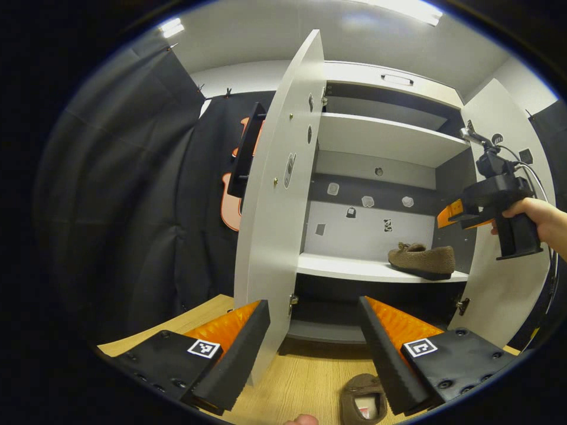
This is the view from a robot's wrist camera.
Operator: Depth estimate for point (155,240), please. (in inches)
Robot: 27.7 in.
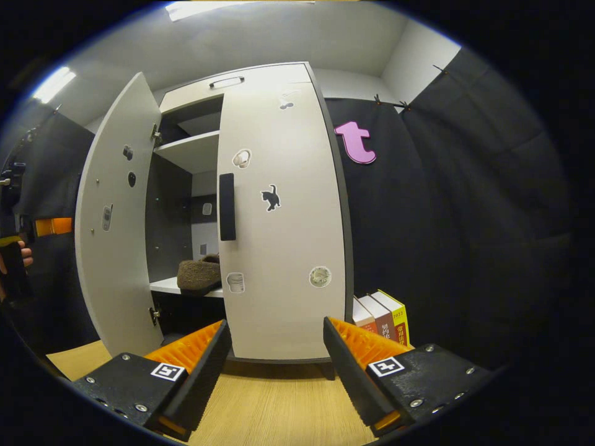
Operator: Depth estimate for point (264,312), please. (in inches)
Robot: 14.8 in.
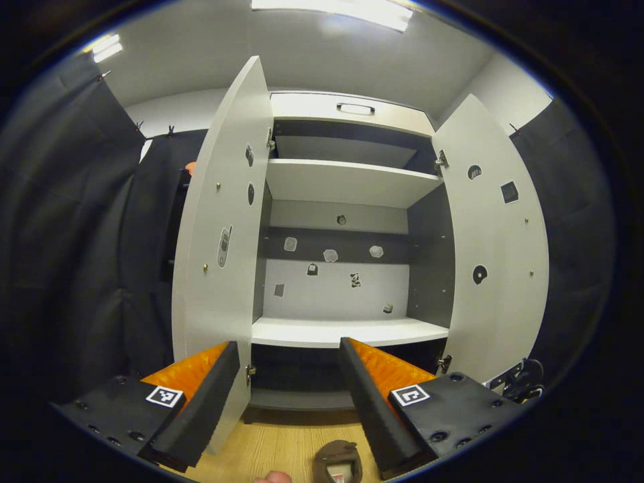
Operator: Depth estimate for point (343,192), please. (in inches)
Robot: 26.9 in.
